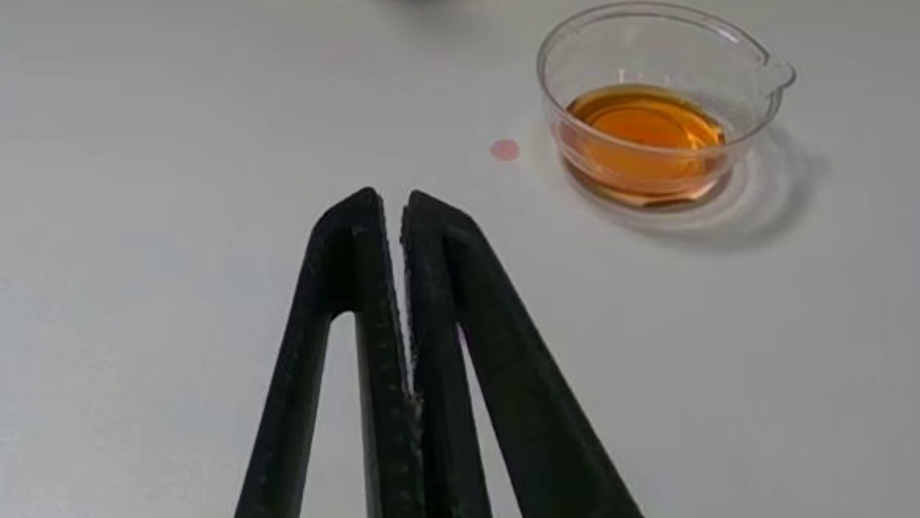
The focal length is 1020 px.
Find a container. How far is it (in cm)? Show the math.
Location: (658, 21)
Edge pixels: (553, 32), (740, 159)
Span in the image = sqrt((740 - 553)**2 + (159 - 32)**2) = 226 px
Actual span ~ 8.8 cm
Depth = focal length * actual span / span in the image = 1020 * 8.8 / 226 = 39.7 cm
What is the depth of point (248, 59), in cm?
46.2
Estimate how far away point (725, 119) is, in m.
0.408
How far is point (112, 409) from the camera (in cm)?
33.9
